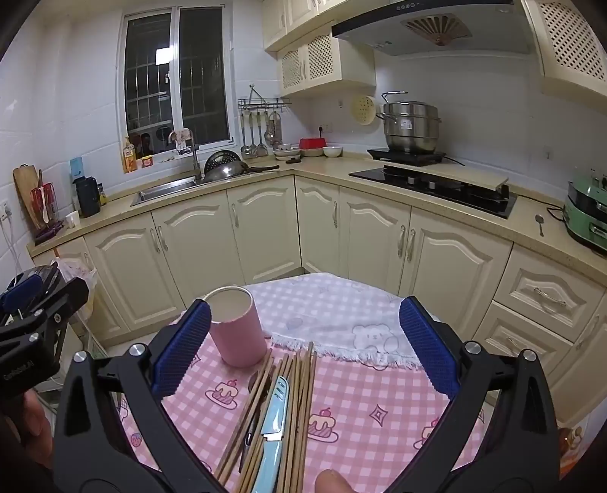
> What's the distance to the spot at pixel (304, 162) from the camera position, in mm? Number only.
1578
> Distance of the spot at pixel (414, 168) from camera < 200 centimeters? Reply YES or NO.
YES
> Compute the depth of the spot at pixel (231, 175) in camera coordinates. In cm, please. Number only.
130.4
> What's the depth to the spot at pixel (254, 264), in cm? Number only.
148.5
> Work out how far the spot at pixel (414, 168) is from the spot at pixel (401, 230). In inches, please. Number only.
10.3
